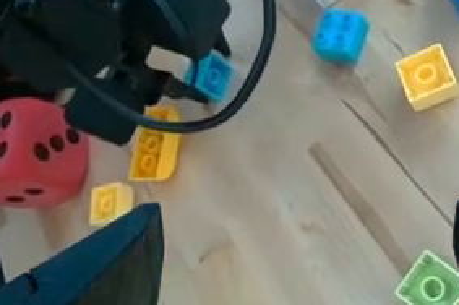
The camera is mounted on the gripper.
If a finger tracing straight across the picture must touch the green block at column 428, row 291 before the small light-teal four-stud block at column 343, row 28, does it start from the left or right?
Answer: right
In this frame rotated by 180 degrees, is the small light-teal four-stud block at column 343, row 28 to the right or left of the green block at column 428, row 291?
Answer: right
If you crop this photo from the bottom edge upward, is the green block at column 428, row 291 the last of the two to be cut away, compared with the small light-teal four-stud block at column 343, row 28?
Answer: no
